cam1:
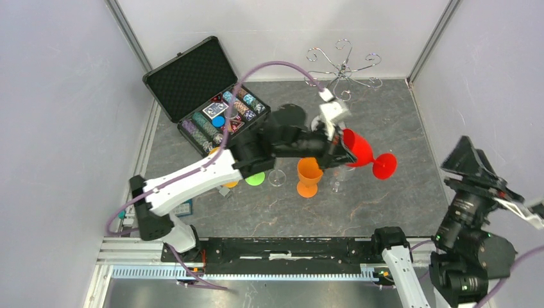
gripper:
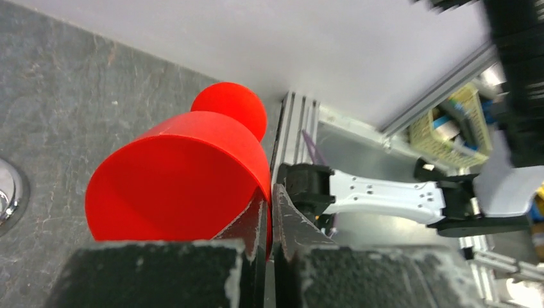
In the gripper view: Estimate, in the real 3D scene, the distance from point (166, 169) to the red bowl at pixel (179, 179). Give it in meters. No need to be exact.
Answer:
It comes to 0.01 m.
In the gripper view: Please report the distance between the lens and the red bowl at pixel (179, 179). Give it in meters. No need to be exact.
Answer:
Close to 0.15 m.
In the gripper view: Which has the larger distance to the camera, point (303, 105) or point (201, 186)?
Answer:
Point (303, 105), by depth.
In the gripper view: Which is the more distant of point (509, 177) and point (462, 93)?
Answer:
Point (462, 93) is more distant.
